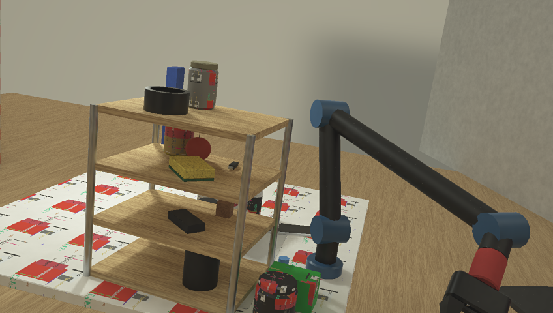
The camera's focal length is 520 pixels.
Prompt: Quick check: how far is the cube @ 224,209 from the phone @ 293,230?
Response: 41 centimeters

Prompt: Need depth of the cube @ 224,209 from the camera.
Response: 129 centimeters

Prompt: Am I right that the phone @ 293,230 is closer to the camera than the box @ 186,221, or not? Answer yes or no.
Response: no

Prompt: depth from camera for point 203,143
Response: 126 centimeters

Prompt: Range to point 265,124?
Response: 116 centimeters

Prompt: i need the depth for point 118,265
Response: 126 centimeters

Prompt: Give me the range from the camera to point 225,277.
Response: 127 centimeters

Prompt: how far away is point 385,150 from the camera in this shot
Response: 125 centimeters

